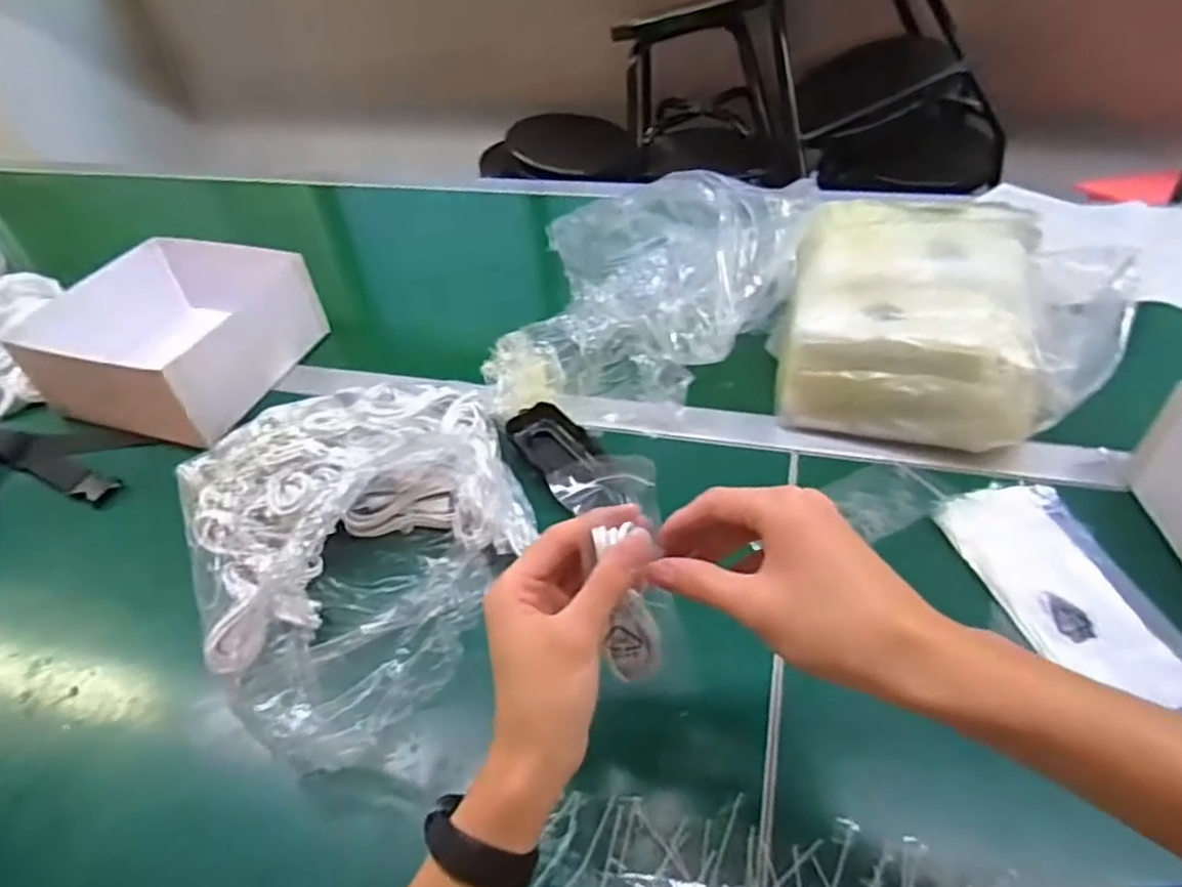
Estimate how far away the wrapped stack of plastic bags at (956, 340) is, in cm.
60.8
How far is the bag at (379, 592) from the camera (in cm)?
52.3
